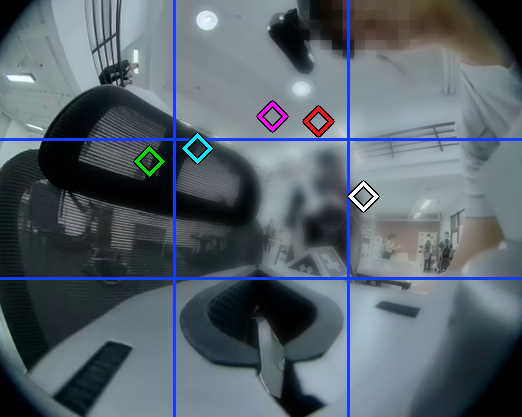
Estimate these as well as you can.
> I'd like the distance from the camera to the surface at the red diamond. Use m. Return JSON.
{"result_m": 4.31}
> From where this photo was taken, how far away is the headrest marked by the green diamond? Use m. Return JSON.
{"result_m": 0.15}
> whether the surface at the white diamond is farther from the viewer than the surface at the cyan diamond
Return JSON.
{"result": true}
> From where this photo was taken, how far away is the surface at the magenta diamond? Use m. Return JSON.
{"result_m": 4.89}
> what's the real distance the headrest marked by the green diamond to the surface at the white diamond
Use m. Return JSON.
{"result_m": 4.81}
